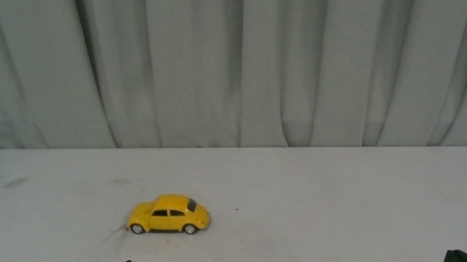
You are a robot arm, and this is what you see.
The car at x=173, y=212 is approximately 49 mm in width.
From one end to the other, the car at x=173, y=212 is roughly 105 mm.
